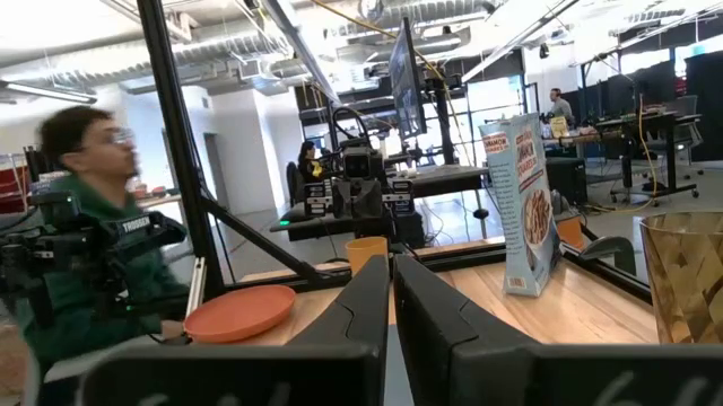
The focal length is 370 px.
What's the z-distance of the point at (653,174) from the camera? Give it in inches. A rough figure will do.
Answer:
Estimated at 161 in.
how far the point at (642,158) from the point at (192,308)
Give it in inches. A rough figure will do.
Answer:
201 in or so.
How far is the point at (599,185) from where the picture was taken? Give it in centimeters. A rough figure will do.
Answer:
457 cm, roughly.
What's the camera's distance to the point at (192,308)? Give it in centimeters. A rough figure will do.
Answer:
69 cm.
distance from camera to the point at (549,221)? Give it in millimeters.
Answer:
About 682 mm.
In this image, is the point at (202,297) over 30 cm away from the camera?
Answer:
Yes
